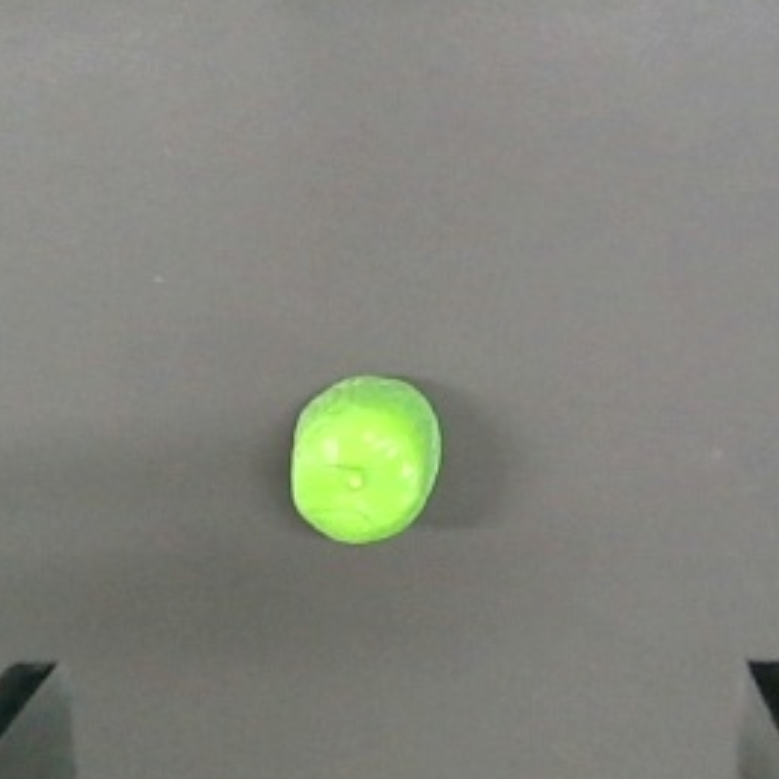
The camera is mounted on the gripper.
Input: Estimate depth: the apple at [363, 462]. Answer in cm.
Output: The camera is separated from the apple at [363, 462] by 52 centimetres.
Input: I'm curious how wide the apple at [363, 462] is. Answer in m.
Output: From the image, the width of the apple at [363, 462] is estimated at 0.07 metres.
